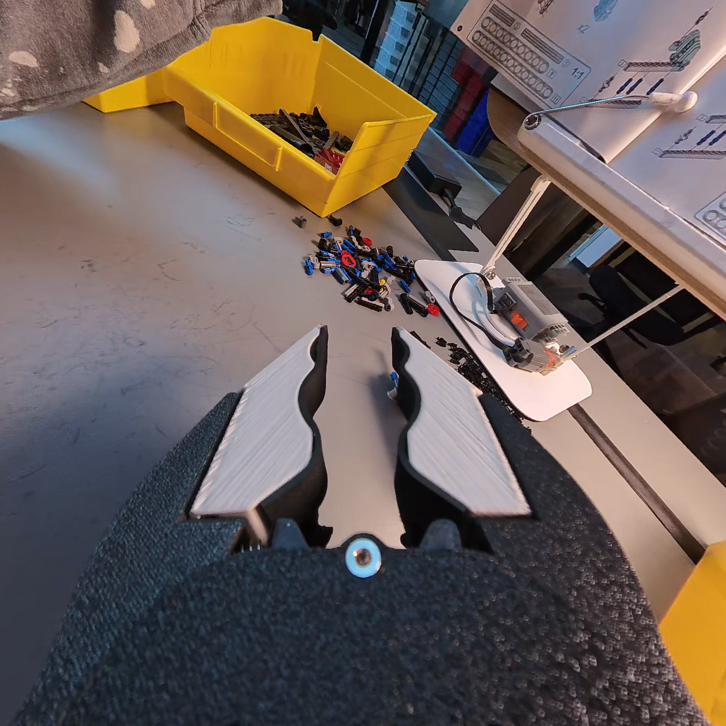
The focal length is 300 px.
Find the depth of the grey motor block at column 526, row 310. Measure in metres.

About 0.334 m.

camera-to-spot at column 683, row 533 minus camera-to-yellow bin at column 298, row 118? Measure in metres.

About -0.192 m.

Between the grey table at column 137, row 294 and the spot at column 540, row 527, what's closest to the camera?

The spot at column 540, row 527.

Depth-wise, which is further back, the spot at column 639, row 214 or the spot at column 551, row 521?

The spot at column 639, row 214.

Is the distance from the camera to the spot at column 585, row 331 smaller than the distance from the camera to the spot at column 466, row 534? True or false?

False.

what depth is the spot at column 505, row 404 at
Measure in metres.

About 0.283 m.

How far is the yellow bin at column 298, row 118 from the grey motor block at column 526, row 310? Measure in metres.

About 0.445 m.

